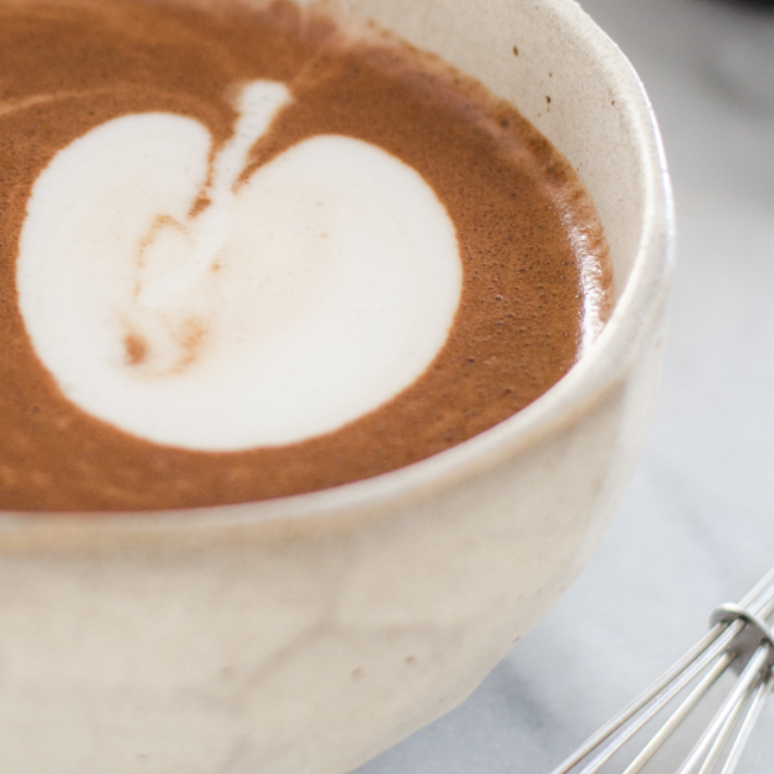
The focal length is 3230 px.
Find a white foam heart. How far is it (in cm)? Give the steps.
Position in the image: (232, 278)
Edges: (17, 270), (460, 288)
Apparent size = sqrt((460 - 17)^2 + (288 - 270)^2) = 443 px
Real size: about 4.5 cm
Distance from the camera = focal length * real size / apparent size = 3230 * 4.5 / 443 = 32.8 cm
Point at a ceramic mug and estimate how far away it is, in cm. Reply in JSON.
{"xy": [41, 593], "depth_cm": 27.2}
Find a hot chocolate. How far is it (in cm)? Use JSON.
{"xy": [95, 243], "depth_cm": 33.3}
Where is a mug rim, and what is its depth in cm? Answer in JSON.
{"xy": [42, 521], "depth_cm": 27.0}
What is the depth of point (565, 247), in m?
0.33
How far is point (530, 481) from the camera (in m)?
0.28
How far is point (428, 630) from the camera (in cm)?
28.6
